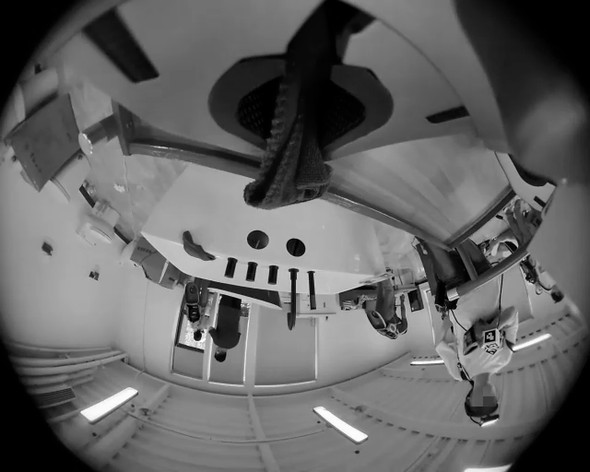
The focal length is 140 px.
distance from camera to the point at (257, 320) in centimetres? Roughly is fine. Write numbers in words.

two hundred ninety-three centimetres

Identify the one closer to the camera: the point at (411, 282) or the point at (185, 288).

the point at (185, 288)

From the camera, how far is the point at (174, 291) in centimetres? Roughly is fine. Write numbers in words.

two hundred thirty-eight centimetres

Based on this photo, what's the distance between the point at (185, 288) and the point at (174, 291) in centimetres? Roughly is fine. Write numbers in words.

seventy-four centimetres

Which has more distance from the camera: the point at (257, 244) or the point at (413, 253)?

the point at (413, 253)

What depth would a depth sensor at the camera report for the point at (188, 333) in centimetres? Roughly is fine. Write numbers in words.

two hundred twenty-three centimetres

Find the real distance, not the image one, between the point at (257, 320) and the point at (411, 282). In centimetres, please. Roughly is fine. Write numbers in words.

three hundred eighty-eight centimetres

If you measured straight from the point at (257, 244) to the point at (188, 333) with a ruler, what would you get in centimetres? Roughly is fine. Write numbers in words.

three hundred fifty-five centimetres

